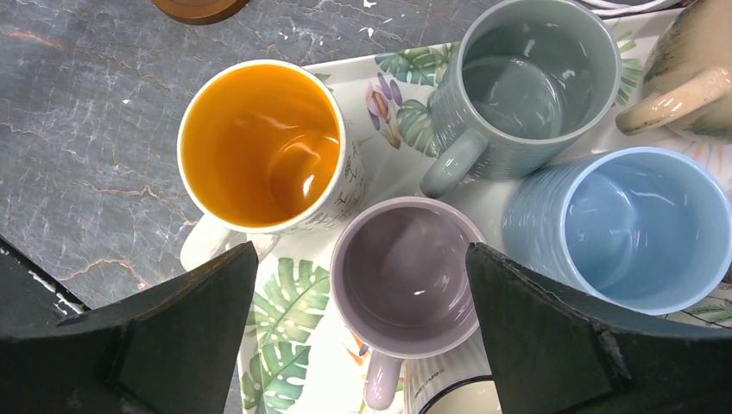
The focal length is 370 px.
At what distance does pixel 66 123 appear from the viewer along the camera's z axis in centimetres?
32.8

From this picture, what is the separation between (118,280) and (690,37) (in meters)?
0.450

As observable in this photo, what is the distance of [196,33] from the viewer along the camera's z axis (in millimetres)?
324

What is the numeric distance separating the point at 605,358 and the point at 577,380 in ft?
0.039

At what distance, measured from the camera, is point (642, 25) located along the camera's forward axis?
0.289 m

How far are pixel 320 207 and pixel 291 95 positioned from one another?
0.077m

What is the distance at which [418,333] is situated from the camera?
0.805 ft

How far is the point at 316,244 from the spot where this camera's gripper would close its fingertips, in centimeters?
15.5

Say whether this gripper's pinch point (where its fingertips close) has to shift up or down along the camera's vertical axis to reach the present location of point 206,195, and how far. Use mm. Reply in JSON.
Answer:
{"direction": "up", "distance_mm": 23}

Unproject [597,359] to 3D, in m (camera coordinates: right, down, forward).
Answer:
(0.042, 0.027, 0.066)

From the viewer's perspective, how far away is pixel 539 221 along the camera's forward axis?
0.741 feet

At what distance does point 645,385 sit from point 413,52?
281 mm

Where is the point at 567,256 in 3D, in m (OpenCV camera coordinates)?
(0.109, 0.026, 0.199)

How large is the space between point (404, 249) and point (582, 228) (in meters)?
0.136

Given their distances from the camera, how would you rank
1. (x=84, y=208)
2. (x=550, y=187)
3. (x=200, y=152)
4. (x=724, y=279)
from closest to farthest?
(x=200, y=152)
(x=550, y=187)
(x=724, y=279)
(x=84, y=208)

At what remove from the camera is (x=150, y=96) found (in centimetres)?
32.4

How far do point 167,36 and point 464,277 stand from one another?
12.80 inches

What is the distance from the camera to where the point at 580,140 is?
286 millimetres

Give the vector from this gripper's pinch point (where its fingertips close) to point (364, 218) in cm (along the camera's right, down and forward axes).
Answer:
(0.2, -1.1, 6.7)

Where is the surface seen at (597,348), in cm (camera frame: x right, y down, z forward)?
(4.2, 2.5, 6.6)

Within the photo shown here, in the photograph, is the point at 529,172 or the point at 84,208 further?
the point at 84,208

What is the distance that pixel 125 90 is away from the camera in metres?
0.326

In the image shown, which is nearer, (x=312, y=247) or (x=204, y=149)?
(x=204, y=149)

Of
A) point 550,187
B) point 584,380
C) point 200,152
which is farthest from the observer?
point 550,187

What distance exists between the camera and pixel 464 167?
8.63 inches

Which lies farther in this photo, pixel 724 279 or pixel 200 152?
pixel 724 279

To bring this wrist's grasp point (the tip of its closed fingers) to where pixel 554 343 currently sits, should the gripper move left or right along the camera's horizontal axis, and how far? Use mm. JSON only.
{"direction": "right", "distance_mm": 43}
